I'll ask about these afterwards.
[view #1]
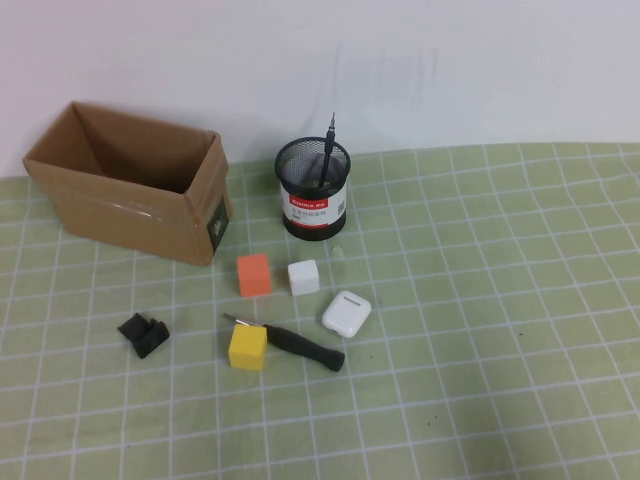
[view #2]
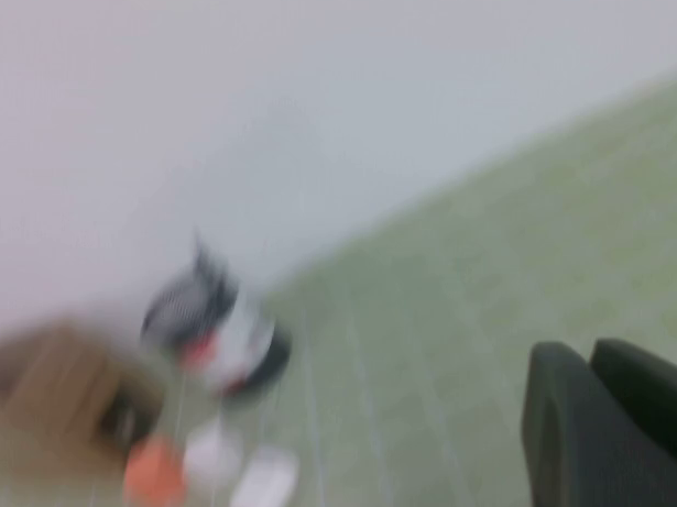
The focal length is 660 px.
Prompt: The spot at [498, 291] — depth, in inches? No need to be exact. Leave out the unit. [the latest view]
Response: 20

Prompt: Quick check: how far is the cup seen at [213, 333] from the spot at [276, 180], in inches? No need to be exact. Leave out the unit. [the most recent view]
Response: 6

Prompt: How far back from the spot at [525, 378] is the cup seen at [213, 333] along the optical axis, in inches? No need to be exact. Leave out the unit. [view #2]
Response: 4

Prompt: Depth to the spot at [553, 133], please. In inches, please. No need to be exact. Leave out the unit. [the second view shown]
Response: 24

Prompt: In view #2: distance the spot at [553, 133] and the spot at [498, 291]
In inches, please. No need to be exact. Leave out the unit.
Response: 7

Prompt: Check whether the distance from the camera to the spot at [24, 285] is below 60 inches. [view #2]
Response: Yes

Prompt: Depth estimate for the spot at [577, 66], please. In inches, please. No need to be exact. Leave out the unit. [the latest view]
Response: 23

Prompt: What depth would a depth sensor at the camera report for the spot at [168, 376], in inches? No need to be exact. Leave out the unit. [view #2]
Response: 26

